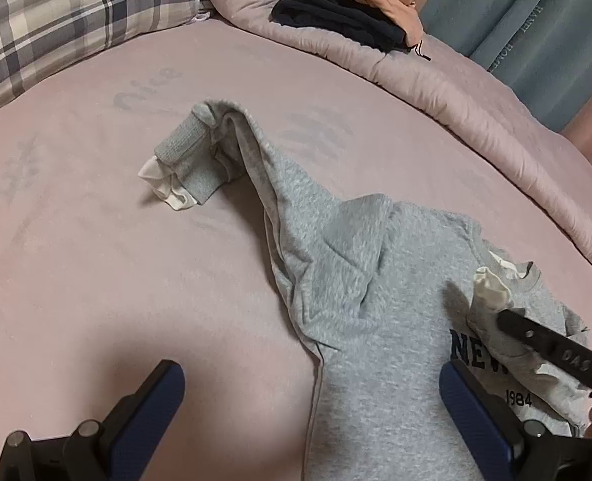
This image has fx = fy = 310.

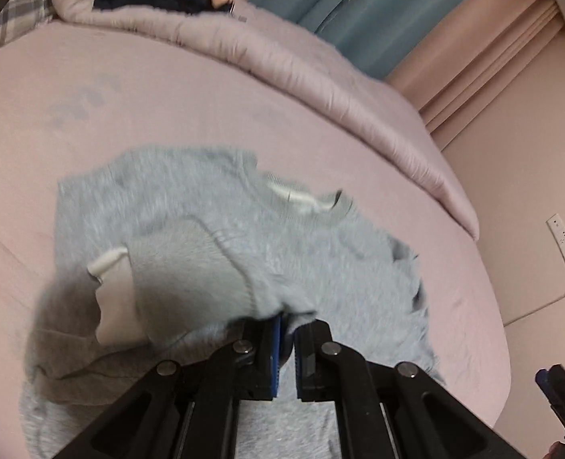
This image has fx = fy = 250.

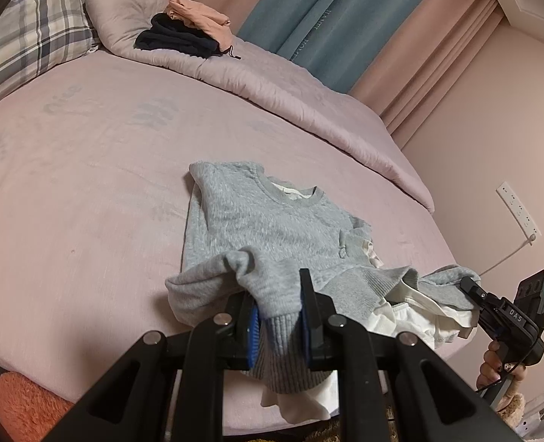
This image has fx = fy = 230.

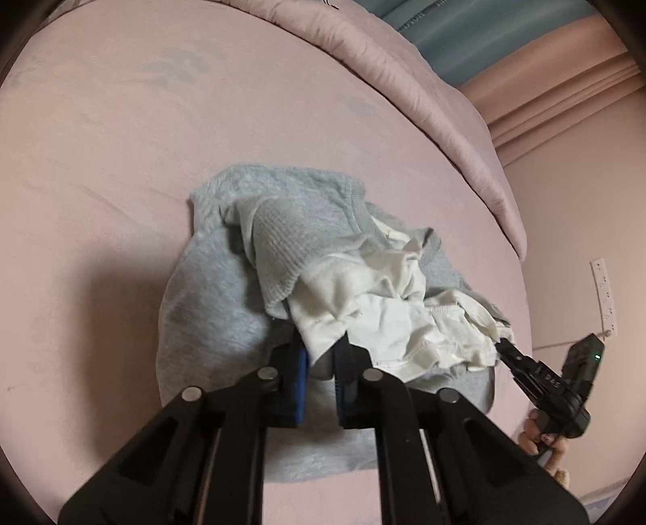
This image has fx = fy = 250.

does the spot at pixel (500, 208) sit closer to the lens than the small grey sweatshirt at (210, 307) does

No.

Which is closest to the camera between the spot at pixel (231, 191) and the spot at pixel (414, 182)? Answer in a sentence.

For the spot at pixel (231, 191) versus the spot at pixel (414, 182), closer to the camera is the spot at pixel (231, 191).

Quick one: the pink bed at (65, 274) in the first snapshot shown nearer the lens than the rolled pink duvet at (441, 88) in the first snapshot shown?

Yes.

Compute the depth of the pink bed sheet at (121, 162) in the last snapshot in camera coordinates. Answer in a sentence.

The depth of the pink bed sheet at (121, 162) in the last snapshot is 11.5 centimeters.

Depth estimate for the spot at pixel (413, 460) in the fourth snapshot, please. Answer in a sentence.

In camera coordinates, the spot at pixel (413, 460) in the fourth snapshot has a depth of 4.2 centimeters.

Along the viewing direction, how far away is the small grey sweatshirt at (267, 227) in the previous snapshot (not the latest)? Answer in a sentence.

Seen from the camera, the small grey sweatshirt at (267, 227) in the previous snapshot (not the latest) lies at a depth of 27.8 centimeters.

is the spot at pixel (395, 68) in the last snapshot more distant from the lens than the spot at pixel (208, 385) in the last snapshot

Yes.

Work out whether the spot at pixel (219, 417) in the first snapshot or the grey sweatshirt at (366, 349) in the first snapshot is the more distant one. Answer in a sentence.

Of the spot at pixel (219, 417) in the first snapshot and the grey sweatshirt at (366, 349) in the first snapshot, the more remote from the camera is the grey sweatshirt at (366, 349) in the first snapshot.

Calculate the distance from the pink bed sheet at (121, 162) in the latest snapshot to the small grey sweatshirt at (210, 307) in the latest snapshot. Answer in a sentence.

The Euclidean distance from the pink bed sheet at (121, 162) in the latest snapshot to the small grey sweatshirt at (210, 307) in the latest snapshot measures 11.7 centimeters.

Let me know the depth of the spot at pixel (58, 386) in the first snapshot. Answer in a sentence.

The distance between the lens and the spot at pixel (58, 386) in the first snapshot is 13.4 centimeters.

